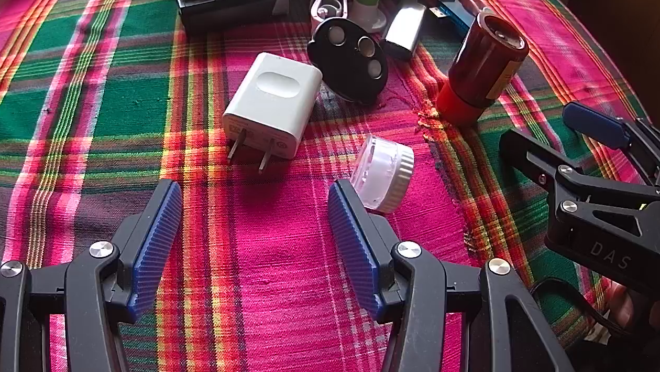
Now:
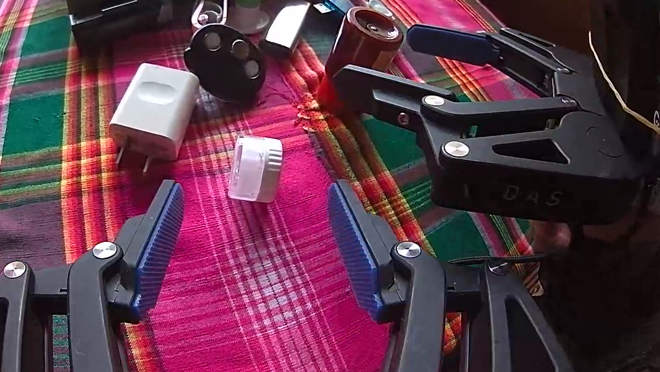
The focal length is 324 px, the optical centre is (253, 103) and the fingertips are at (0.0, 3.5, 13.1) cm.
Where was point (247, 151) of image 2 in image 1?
[379, 153]
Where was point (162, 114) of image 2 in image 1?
[283, 107]
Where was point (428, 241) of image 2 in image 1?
[530, 267]
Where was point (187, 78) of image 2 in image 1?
[311, 72]
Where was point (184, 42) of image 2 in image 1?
[301, 35]
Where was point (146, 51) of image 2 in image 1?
[260, 41]
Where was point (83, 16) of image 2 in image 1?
out of view
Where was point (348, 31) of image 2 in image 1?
[476, 37]
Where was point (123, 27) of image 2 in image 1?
[236, 14]
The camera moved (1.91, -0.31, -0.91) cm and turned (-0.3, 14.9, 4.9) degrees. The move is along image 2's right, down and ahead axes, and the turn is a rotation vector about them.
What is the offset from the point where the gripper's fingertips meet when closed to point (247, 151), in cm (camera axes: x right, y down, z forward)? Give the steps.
Match in image 1: (379, 153)
Lens distortion: too large to triangulate
Depth ≈ 12.5 cm
Right of the camera = (x - centre x) · depth / focal length = (247 - 253) · 12.5 / 324 = -0.2 cm
Down from the camera = (y - centre y) · depth / focal length = (151 - 103) · 12.5 / 324 = 1.9 cm
Offset = (right, down, depth) - fingertips = (-0.2, 1.9, 12.5) - (0.0, 3.5, 13.1) = (-0.2, -1.6, -0.6) cm
Would the fingertips close on that exact spot? maybe
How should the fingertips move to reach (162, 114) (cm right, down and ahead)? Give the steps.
Match in image 1: (283, 107)
Lens distortion: too large to triangulate
Depth ≈ 13.9 cm
Right of the camera = (x - centre x) · depth / focal length = (162 - 253) · 13.9 / 324 = -3.9 cm
Down from the camera = (y - centre y) · depth / focal length = (114 - 103) · 13.9 / 324 = 0.5 cm
Offset = (right, down, depth) - fingertips = (-3.9, 0.5, 13.9) - (0.0, 3.5, 13.1) = (-3.9, -3.0, 0.8) cm
Would the fingertips close on that exact spot? no
